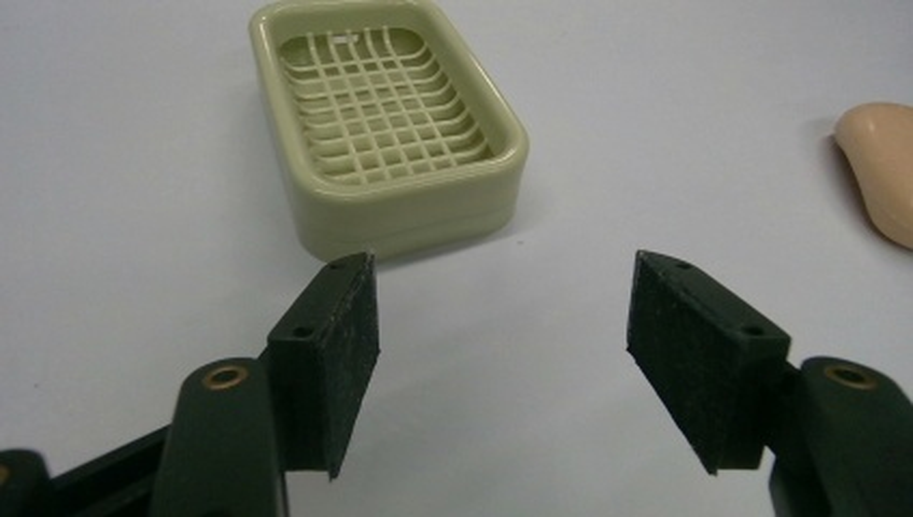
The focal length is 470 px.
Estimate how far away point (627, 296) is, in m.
0.173
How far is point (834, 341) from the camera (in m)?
0.171
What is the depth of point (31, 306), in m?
0.144
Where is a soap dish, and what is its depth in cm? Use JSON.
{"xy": [390, 119], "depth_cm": 19.0}
